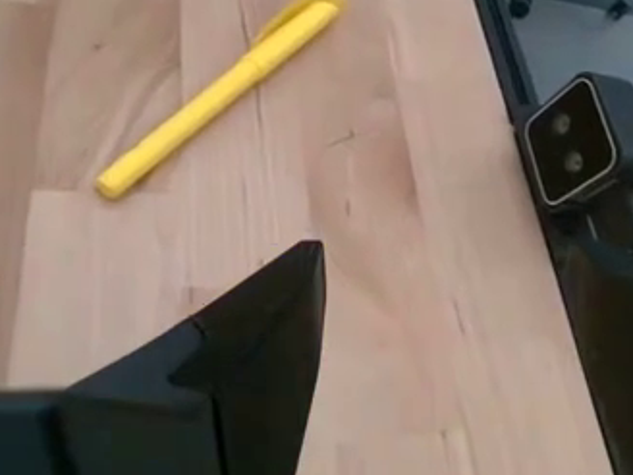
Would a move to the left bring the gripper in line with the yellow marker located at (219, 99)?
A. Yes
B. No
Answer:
A.
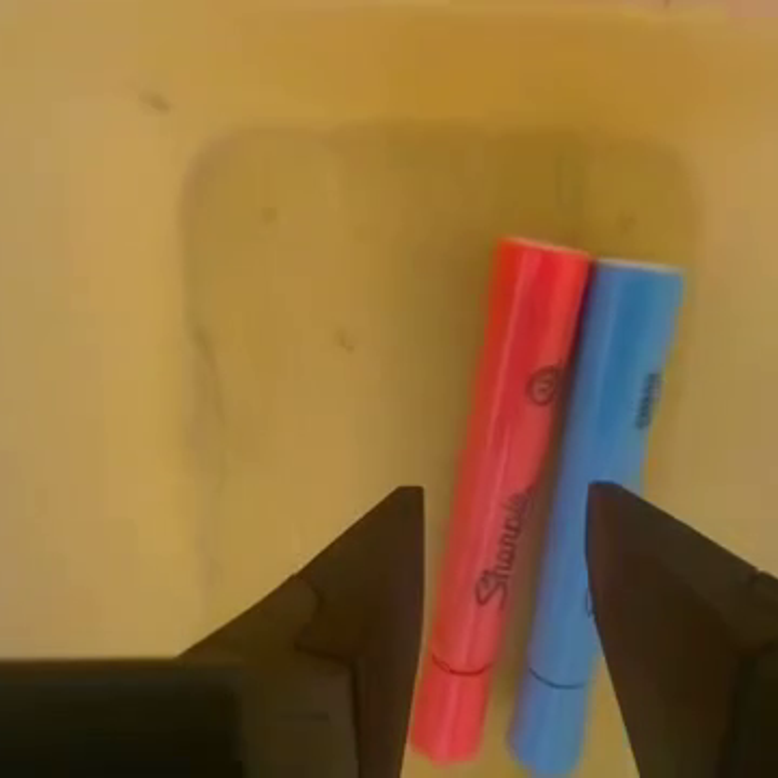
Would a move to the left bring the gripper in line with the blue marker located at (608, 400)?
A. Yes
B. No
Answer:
B.
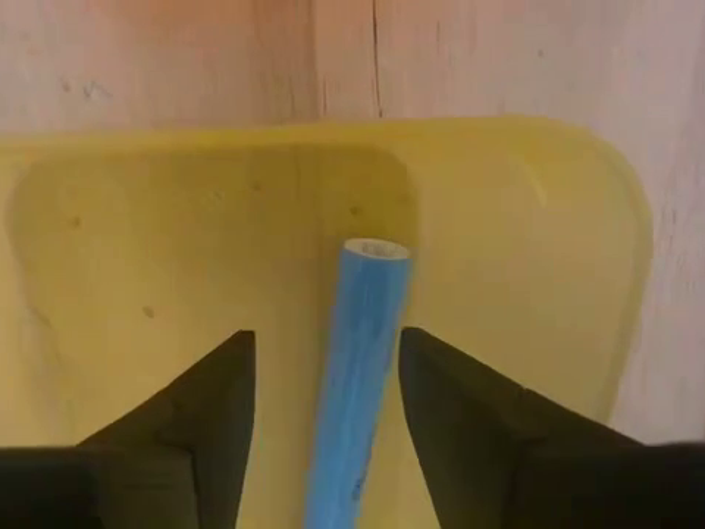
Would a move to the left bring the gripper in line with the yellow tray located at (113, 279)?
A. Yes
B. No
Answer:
A.
